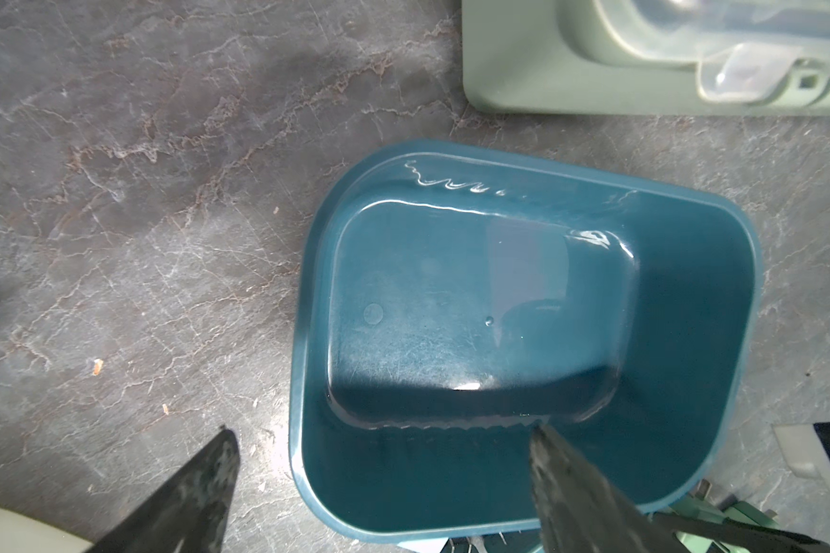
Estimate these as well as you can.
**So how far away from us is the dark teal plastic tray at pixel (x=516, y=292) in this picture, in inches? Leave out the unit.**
8.3

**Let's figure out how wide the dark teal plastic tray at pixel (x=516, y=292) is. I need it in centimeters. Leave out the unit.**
16.3

